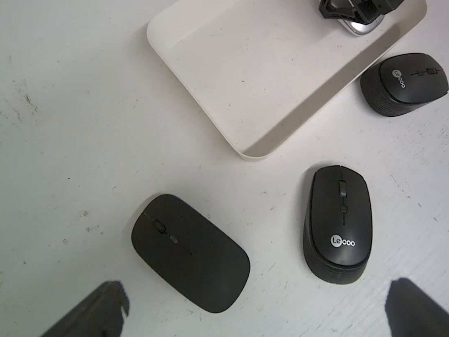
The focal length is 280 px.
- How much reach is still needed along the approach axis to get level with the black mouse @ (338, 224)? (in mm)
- approx. 121 millimetres
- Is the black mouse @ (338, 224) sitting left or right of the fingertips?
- right
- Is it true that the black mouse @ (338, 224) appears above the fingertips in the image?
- yes
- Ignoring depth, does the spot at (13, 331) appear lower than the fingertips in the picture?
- yes
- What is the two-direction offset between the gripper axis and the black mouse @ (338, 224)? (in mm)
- right 69 millimetres, down 86 millimetres
